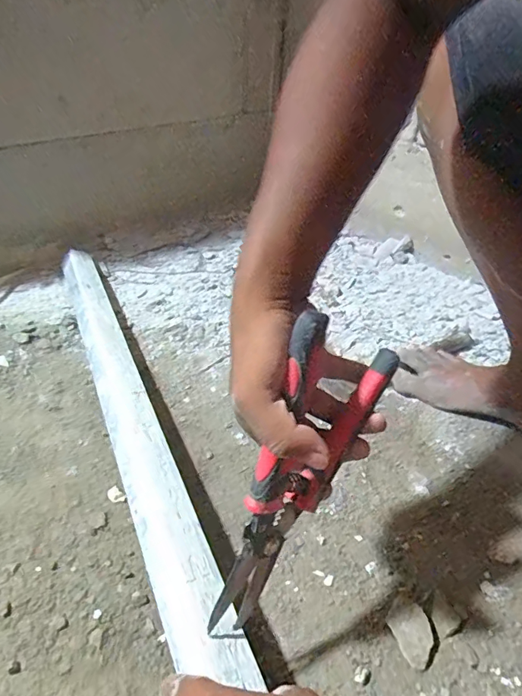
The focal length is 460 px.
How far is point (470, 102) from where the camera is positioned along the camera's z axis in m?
0.401

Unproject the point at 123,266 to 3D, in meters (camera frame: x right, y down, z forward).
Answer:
(-0.242, -0.143, 0.808)

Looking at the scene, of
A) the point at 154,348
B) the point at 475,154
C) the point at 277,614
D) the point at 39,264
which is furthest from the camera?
the point at 39,264

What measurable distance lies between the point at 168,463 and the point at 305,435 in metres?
0.205

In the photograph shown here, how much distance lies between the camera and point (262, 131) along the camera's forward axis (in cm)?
106.3

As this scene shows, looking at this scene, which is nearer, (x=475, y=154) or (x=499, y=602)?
(x=499, y=602)

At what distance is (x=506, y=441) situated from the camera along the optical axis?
0.524m

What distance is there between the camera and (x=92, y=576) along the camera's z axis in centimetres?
38.1

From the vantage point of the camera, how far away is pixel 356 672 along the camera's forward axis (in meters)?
0.338

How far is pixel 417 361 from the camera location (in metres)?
0.591

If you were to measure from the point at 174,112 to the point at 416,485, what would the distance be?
736 mm

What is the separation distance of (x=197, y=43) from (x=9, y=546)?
769 mm

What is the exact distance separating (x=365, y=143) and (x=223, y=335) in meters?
0.404

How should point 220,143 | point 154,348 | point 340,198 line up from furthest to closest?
point 220,143
point 154,348
point 340,198

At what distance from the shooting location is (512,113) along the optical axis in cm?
41.1

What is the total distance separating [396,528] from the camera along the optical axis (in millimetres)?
432

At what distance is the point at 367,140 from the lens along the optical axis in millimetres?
291

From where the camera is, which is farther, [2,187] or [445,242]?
[445,242]

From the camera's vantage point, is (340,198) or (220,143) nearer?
(340,198)

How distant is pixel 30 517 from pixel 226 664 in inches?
9.52

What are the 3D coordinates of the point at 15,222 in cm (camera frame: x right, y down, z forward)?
(-38.2, -19.5, 71.2)

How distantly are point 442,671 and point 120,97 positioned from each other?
798 millimetres

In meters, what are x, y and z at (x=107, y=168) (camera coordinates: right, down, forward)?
(-0.272, -0.319, 0.812)
